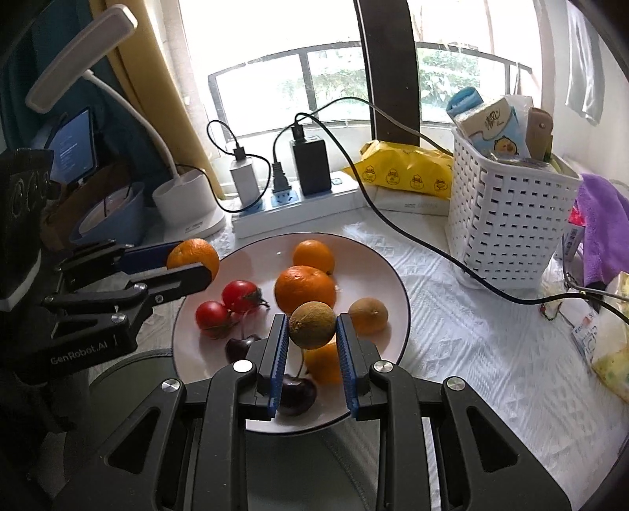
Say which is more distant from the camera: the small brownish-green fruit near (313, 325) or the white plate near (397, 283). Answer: the white plate
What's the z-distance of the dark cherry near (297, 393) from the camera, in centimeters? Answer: 11.8 centimeters
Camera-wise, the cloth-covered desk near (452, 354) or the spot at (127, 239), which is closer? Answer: the cloth-covered desk near (452, 354)
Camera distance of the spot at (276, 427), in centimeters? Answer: 10.3 centimeters
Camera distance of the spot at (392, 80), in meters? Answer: 0.243 meters
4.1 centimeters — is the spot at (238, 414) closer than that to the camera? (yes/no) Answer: no
